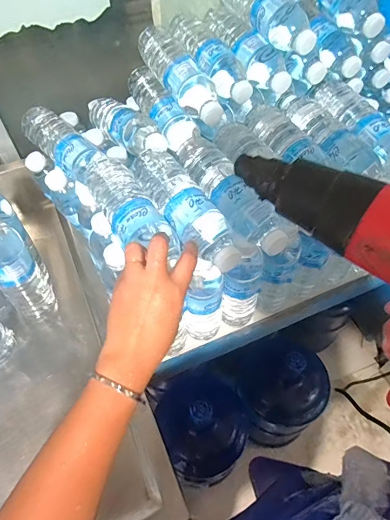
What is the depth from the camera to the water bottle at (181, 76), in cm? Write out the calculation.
Edges: (143, 30), (220, 123)
Real size parallel to the image plane: about 18.7 cm
Size in the image = sqrt((220 - 143)^2 + (123 - 30)^2) = 121 px
Focal length: about 370 px
Distance = focal length * real size / size in the image = 370 * 18.7 / 121 = 57.2 cm
